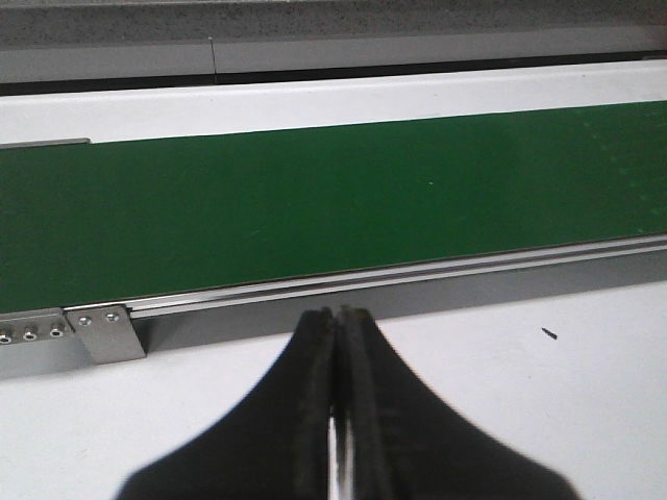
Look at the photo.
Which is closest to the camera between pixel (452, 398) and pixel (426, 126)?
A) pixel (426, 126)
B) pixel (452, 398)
B)
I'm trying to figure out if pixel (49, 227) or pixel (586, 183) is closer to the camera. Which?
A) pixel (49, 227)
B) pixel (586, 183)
A)
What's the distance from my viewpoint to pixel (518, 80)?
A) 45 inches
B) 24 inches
B)
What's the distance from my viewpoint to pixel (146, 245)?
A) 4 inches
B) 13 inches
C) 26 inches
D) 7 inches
B)
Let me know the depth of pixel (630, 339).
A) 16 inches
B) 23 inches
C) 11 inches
A)
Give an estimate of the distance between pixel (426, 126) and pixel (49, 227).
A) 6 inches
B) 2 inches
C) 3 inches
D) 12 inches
D)
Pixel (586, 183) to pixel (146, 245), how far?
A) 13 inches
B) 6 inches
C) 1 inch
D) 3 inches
A)
